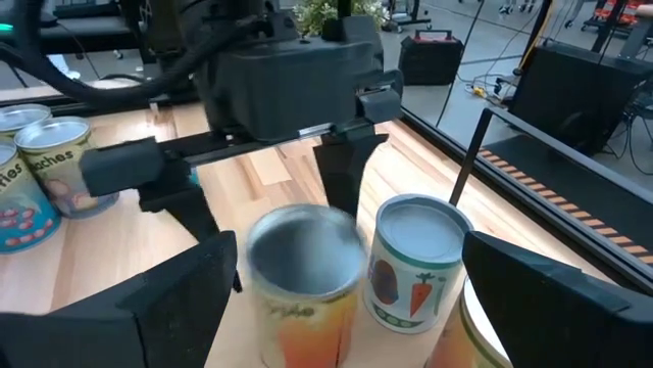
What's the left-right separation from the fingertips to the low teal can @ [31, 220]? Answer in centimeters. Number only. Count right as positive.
-31.7

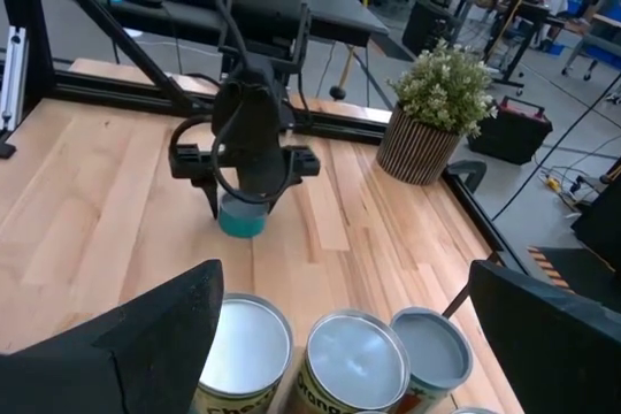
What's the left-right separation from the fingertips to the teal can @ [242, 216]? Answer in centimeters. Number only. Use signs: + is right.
-10.6

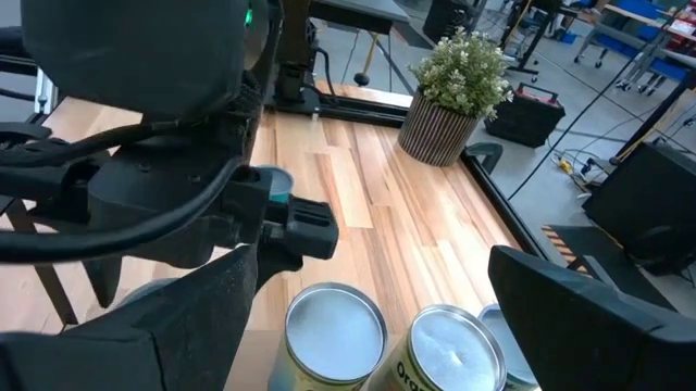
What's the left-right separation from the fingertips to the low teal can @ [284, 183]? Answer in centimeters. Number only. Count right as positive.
-9.8

